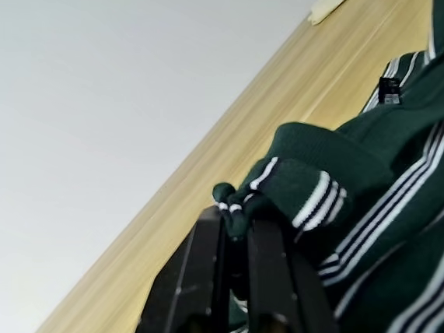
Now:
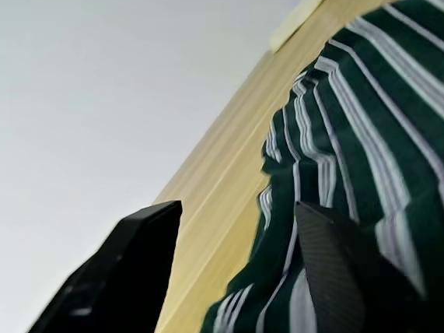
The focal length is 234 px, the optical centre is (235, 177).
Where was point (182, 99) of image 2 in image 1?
[208, 79]
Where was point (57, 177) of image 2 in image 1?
[67, 155]
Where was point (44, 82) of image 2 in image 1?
[58, 46]
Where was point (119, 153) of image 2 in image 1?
[136, 134]
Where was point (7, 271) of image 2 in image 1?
[9, 253]
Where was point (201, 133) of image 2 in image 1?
[225, 119]
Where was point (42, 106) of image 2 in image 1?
[54, 73]
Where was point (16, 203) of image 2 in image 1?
[22, 180]
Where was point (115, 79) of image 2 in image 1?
[137, 50]
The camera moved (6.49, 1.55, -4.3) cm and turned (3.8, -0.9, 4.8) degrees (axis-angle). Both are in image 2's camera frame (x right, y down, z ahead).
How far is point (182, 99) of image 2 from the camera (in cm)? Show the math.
Match in image 1: (208, 79)
Lens distortion: small
With the camera's turn undone = (208, 79) rotated by (-3.8, 0.9, -4.8) degrees = (205, 99)
Shift in x = 205 − 182 = 23 px
Pixels from centre = 205 − 235 = -30 px
Depth = (focal length × move right − pixels from centre × move ahead) / shift = (234 × 6.49 − (-30) × (-4.3)) / 23 = (1518.66 − 129) / 23 = 1389.66 / 23 = 60.4 cm
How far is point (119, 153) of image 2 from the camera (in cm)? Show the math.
Match in image 1: (136, 134)
Lens distortion: small
With the camera's turn undone = (136, 134) rotated by (-3.8, 0.9, -4.8) degrees = (139, 158)
Shift in x = 139 − 119 = 20 px
Pixels from centre = 139 − 235 = -96 px
Depth = (focal length × move right − pixels from centre × move ahead) / shift = (234 × 6.49 − (-96) × (-4.3)) / 20 = (1518.66 − 412.8) / 20 = 1105.86 / 20 = 55.3 cm
